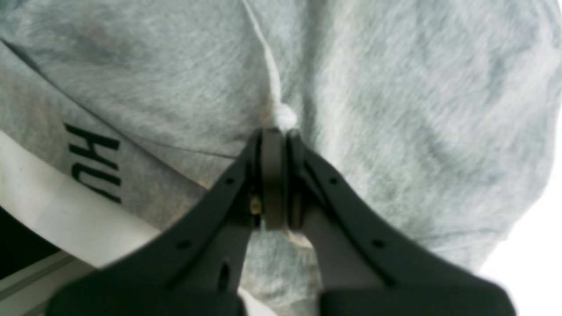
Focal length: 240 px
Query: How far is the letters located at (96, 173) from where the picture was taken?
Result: 0.161 m or so.
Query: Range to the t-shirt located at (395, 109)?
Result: About 0.142 m from the camera.
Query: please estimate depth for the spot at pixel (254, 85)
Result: 0.141 m.
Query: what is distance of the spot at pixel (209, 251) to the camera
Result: Looks like 0.060 m.
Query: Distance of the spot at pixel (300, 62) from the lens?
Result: 0.142 m.
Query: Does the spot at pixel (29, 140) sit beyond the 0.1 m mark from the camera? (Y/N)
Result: Y.
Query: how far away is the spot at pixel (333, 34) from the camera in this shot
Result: I'd say 0.138 m.
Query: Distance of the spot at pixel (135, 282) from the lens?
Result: Depth: 0.048 m.
